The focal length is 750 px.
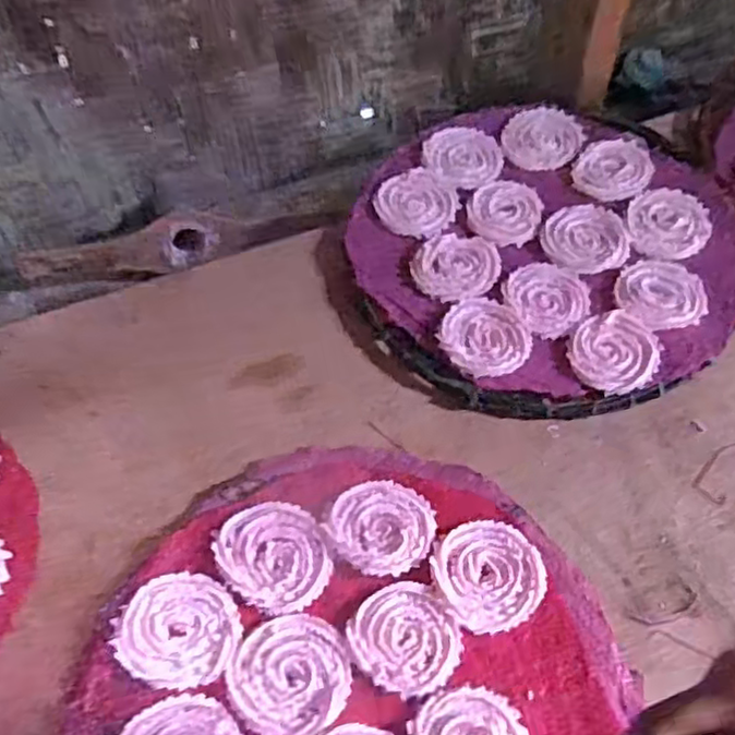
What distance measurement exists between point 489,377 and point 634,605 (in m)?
0.218

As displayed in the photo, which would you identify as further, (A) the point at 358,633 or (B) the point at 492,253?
(B) the point at 492,253

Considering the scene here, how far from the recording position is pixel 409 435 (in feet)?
1.972

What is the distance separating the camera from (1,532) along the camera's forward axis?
563 millimetres

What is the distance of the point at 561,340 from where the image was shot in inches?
24.80

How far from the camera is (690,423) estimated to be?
0.581 m

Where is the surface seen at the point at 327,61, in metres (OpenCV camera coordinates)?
(-0.030, -0.296, 0.836)

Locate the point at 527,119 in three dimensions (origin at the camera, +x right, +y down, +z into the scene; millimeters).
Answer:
(169, -243, 805)

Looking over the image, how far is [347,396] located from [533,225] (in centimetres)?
24.6

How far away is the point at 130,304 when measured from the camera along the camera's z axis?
70.1 centimetres

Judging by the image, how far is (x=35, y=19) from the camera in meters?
0.722

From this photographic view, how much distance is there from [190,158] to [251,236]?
97 millimetres

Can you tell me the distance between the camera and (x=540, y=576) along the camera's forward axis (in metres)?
0.504

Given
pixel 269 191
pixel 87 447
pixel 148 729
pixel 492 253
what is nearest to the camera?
pixel 148 729

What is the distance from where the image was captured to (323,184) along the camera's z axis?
3.029 ft

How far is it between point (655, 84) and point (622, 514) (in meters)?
0.657

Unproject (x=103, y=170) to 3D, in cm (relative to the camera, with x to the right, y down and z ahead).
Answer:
(-25.1, -18.2, 83.3)

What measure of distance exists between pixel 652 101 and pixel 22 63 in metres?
0.701

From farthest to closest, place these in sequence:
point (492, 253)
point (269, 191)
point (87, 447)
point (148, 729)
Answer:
point (269, 191)
point (492, 253)
point (87, 447)
point (148, 729)

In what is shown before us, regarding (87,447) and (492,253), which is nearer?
(87,447)

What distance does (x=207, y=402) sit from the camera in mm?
643

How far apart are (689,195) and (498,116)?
8.42 inches

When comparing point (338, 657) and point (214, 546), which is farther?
point (214, 546)
